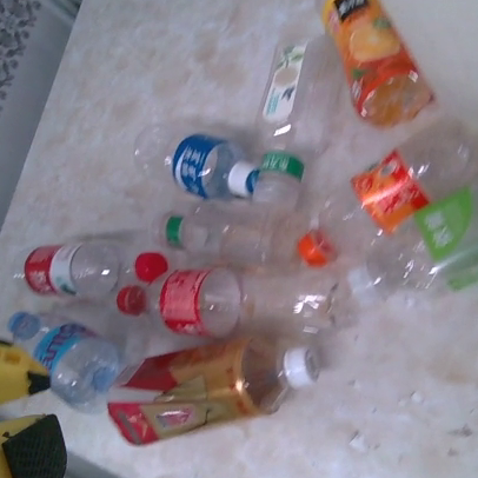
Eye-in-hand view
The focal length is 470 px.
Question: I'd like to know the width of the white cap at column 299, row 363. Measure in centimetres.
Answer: 2.7 cm

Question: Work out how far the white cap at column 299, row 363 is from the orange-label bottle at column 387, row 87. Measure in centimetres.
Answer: 22.8 cm

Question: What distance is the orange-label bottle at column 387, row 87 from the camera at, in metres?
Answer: 0.369 m

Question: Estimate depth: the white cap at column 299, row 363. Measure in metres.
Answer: 0.349 m

